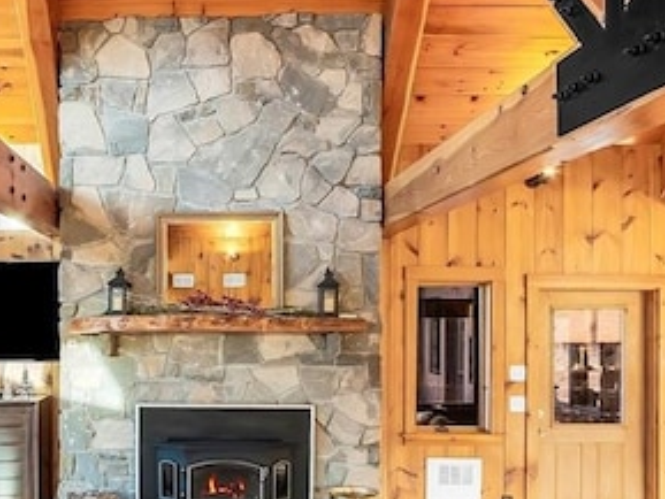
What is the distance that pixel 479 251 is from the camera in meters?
6.34

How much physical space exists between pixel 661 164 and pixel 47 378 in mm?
4876

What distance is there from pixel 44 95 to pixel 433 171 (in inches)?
94.1

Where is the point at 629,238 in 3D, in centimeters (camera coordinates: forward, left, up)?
(648, -219, 6)

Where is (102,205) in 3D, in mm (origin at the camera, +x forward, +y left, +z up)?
(5122, 1473, 278)

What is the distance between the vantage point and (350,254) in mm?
5301

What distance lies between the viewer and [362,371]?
17.2 ft

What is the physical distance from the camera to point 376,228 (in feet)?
17.5

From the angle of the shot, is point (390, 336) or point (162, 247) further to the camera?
point (390, 336)

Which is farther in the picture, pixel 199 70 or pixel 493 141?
pixel 199 70

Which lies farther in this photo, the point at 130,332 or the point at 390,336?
the point at 390,336

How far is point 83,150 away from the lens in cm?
514

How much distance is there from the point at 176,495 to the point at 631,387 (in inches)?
143

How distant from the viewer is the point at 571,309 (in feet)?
21.3

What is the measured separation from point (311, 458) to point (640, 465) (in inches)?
111

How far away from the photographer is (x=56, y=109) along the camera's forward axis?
16.7 feet

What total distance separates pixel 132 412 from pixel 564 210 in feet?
11.7

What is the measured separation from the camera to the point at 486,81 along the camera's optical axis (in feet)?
19.6

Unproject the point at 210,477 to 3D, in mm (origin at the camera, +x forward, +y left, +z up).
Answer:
(4794, 740, -1386)

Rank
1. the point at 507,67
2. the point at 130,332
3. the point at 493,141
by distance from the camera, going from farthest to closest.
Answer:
1. the point at 507,67
2. the point at 130,332
3. the point at 493,141

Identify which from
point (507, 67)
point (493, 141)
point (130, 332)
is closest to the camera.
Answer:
point (493, 141)

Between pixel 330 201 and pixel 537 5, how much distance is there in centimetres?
173

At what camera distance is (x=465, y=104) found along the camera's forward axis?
6.12 meters
